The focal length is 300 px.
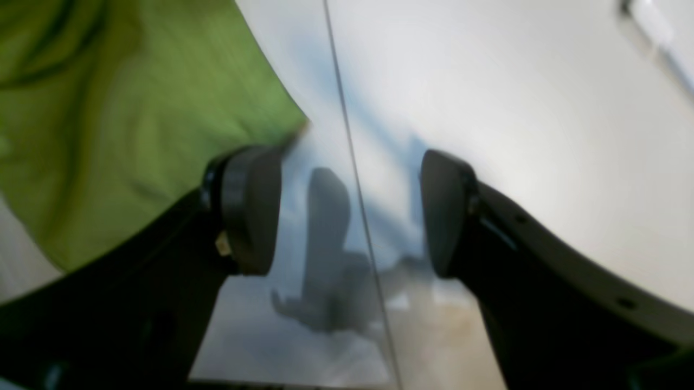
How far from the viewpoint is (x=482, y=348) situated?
0.172m

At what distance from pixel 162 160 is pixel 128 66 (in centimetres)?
6.8

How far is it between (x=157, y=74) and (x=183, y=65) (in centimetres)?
2.2

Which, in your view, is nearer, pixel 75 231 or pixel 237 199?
pixel 237 199

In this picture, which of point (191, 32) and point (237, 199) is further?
point (191, 32)

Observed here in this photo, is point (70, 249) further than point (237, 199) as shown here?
Yes

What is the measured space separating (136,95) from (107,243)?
119 mm

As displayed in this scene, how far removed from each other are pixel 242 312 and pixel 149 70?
0.600 feet

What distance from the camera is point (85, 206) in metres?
0.232

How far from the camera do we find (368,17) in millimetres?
157

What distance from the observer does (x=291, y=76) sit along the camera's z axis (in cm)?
17.5

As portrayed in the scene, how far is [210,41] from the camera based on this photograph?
0.617 feet

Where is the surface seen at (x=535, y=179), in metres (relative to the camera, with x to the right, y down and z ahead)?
(0.094, -0.008, 0.148)

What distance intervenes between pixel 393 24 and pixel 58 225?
296 millimetres

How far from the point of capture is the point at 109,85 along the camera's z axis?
0.211 metres

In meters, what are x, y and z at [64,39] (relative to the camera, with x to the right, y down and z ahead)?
(-0.197, -0.109, 0.203)

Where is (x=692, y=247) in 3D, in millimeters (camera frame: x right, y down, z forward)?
(161, 24, 135)

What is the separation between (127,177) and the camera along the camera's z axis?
22.3 centimetres

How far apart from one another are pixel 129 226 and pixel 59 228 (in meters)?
0.067

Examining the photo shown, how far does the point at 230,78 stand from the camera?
0.622ft

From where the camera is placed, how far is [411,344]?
0.184 m
